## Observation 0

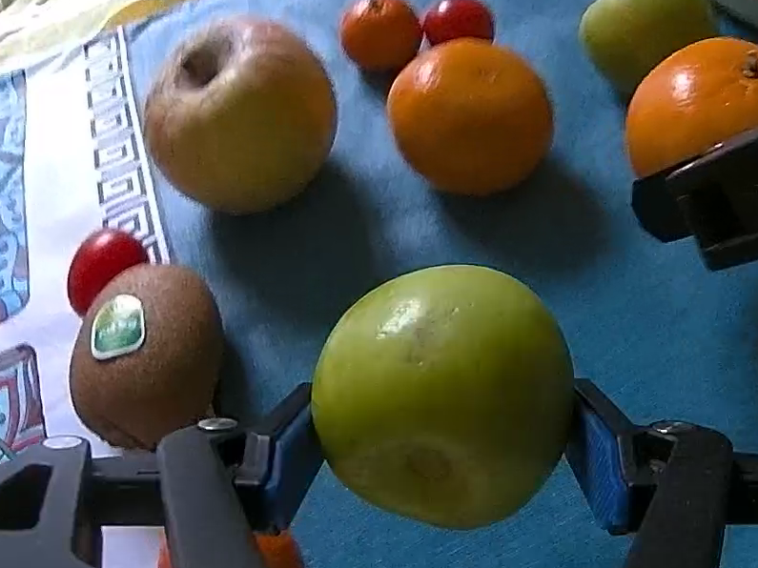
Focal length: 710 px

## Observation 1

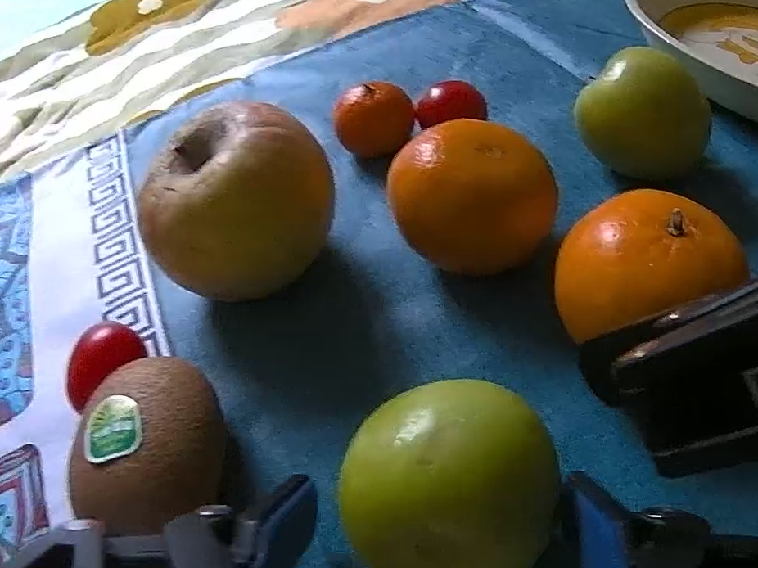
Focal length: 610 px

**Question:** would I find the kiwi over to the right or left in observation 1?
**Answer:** left

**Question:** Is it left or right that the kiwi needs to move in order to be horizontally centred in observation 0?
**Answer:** right

